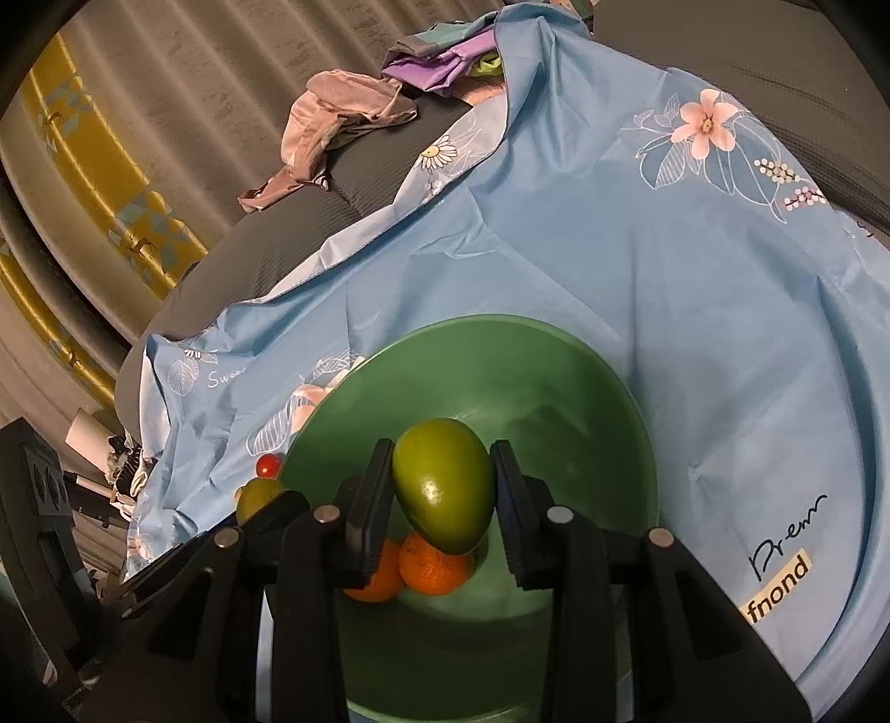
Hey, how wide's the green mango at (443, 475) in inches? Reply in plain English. Best guess: 1.2 inches.
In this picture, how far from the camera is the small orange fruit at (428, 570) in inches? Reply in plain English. Approximately 5.9 inches.
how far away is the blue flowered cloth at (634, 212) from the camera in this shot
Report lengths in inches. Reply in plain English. Around 12.1 inches.
